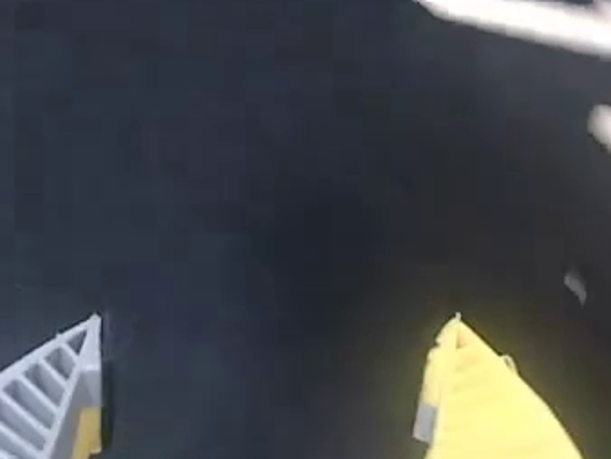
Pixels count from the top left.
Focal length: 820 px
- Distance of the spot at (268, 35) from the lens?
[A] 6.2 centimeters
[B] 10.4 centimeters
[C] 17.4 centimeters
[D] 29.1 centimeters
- C
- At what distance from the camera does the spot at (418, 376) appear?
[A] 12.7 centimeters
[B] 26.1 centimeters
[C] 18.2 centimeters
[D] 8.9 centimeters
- C
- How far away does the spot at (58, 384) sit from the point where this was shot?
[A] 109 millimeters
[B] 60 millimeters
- A
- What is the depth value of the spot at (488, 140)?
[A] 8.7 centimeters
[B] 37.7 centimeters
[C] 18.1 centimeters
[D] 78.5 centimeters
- C
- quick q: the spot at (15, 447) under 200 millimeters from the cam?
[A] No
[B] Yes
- B
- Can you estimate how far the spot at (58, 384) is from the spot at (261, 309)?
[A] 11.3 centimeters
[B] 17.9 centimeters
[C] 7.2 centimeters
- C
